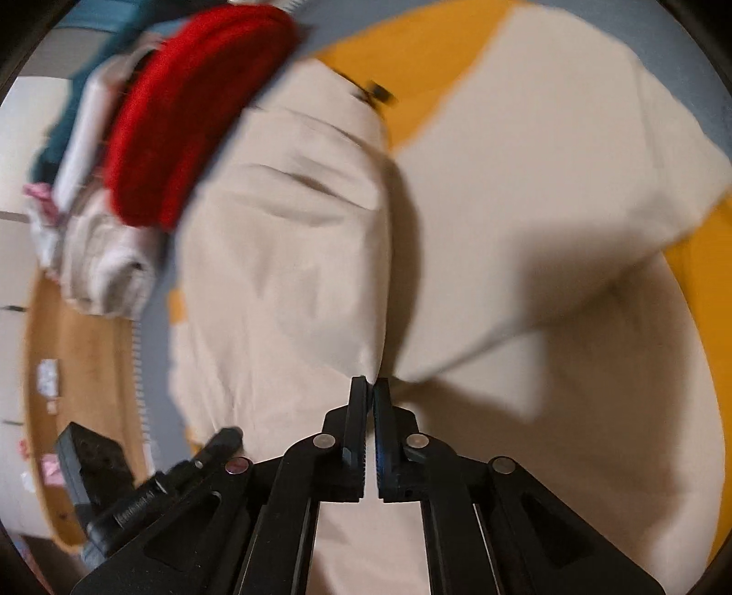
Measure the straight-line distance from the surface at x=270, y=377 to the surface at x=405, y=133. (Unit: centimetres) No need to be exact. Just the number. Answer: 19
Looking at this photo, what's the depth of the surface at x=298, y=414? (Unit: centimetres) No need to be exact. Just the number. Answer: 17
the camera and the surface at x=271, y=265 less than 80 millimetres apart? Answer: no
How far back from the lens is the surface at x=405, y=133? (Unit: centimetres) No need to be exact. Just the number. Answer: 15
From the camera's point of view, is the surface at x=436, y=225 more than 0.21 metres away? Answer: no
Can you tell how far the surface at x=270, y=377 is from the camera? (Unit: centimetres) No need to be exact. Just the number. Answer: 19
